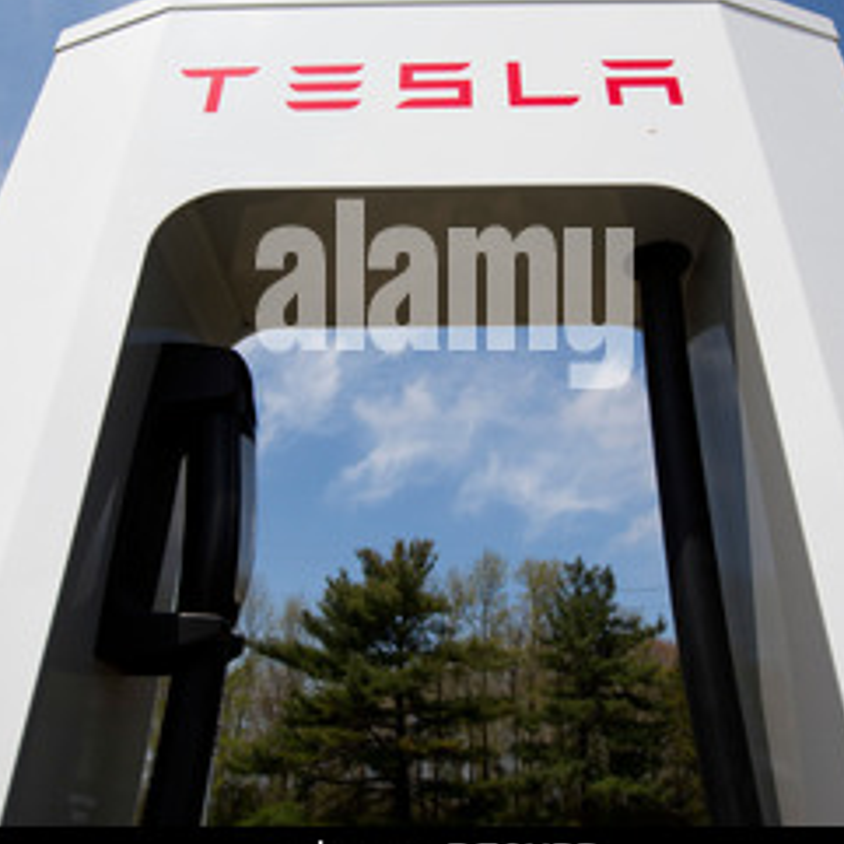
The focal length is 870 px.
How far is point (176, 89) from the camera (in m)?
0.866
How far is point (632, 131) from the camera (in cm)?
84.2
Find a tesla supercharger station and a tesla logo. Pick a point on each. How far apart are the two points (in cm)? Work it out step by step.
Tesla supercharger station: at (414, 162), depth ≈ 83.0 cm
Tesla logo: at (436, 85), depth ≈ 86.2 cm
Difference across the image ≈ 8.4 cm
Depth difference = 86.2 - 83.0 = 3.2 cm
Total distance = sqrt(difference across the image^2 + depth difference^2) = sqrt(8.4^2 + 3.2^2) = 9.0 cm
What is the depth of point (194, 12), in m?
0.906
